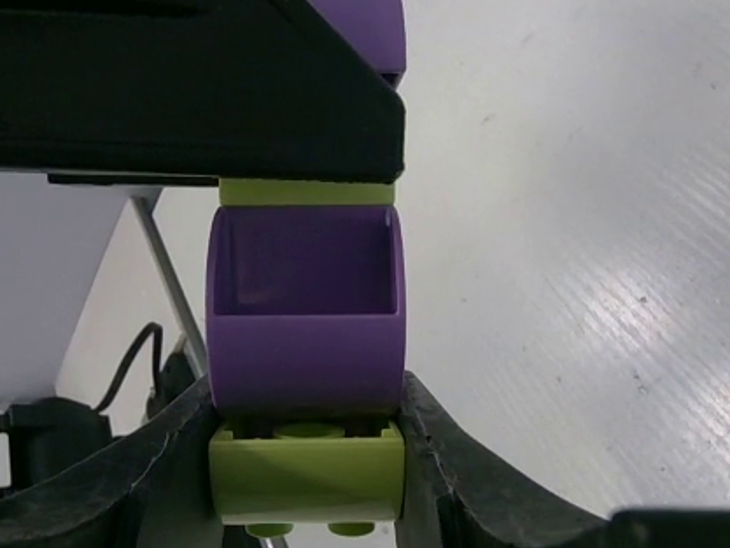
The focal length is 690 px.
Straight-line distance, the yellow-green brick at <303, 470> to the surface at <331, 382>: 15 mm.
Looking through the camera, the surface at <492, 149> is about 328 mm away.
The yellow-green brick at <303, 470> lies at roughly 111 mm from the camera.
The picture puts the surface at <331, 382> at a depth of 114 mm.
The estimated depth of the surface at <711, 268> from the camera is 244 mm.
